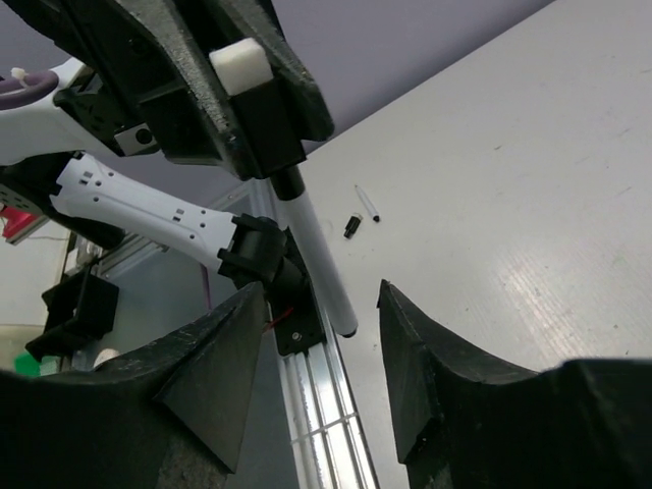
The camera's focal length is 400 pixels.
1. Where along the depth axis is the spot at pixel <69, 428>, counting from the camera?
approx. 4.7 centimeters
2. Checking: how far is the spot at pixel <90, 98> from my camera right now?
approx. 23.7 centimeters
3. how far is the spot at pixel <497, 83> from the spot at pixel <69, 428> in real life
approx. 69.5 centimeters
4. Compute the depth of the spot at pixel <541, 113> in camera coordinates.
approx. 55.1 centimeters
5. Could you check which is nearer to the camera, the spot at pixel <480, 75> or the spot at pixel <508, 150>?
the spot at pixel <508, 150>
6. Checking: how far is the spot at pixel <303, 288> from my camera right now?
approx. 57.2 centimeters
